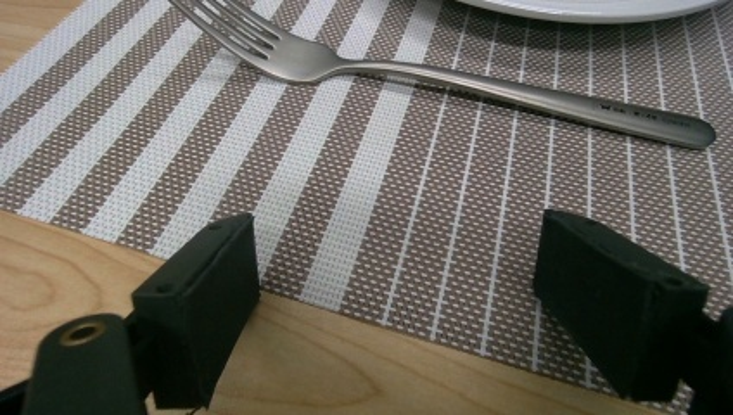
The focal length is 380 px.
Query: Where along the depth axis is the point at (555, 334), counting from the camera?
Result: Its depth is about 0.097 m.
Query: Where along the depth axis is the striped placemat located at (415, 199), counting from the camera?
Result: Its depth is about 0.116 m.
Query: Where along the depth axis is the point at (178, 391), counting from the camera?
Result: Its depth is about 0.062 m.
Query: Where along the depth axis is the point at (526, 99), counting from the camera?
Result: Its depth is about 0.131 m.
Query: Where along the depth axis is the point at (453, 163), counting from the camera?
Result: Its depth is about 0.123 m.
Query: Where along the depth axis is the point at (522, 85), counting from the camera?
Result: Its depth is about 0.133 m.
